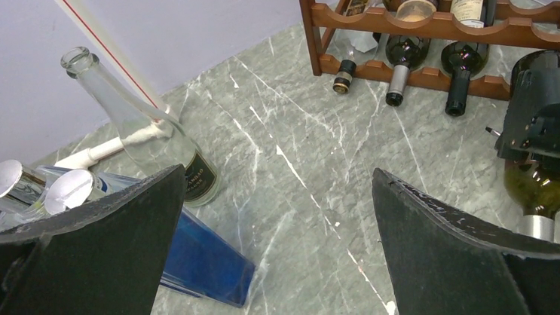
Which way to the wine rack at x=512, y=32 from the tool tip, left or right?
Looks like right.

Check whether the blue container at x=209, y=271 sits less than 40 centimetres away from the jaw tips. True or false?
true

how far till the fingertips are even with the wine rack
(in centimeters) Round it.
Still 31 centimetres.

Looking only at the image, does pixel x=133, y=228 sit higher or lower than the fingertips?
Pixel x=133, y=228 is lower in the image.

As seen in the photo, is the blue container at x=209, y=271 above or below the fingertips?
The blue container at x=209, y=271 appears below the fingertips in the photo.

